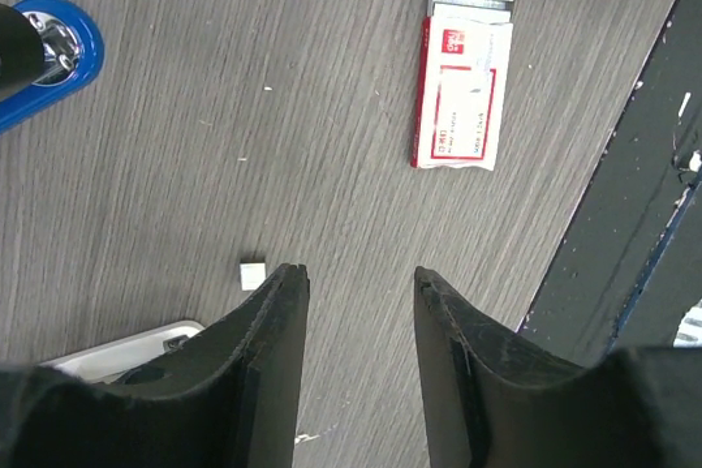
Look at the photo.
<question>Would the red-and-white box at (465, 54) make it through a 7 centimetres-wide passage?</question>
<answer>Yes</answer>
<question>How long is the red-and-white box at (465, 54), as best you can tell in centimetres? Roughly is fine. Digits only.</question>
<answer>6</answer>
<question>What's the depth to the red-and-white box at (465, 54) in centimetres? Roughly is fine. Digits only.</question>
<answer>23</answer>
